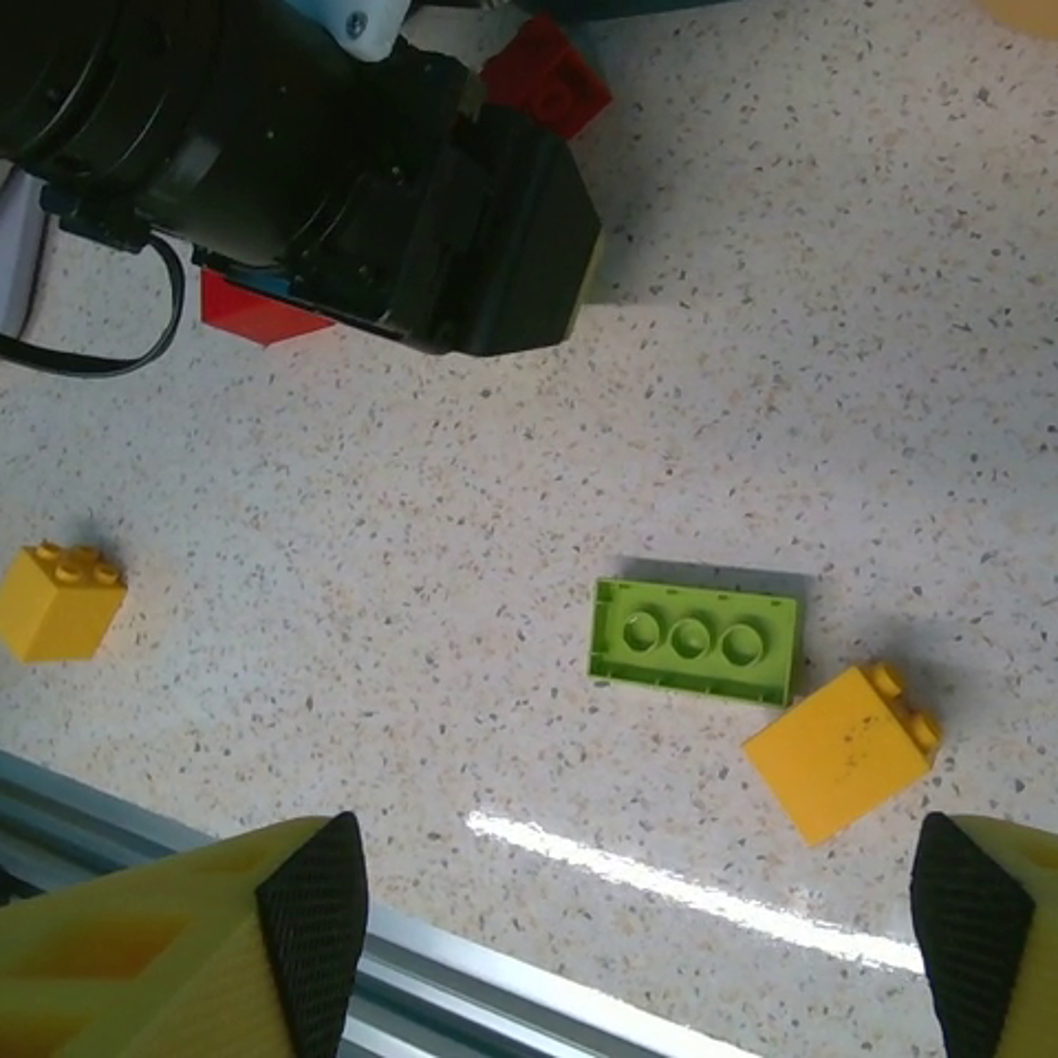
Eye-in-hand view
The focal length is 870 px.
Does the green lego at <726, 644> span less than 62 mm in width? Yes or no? yes
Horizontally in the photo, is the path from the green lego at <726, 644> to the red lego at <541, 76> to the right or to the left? left
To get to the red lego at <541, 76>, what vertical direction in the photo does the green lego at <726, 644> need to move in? up
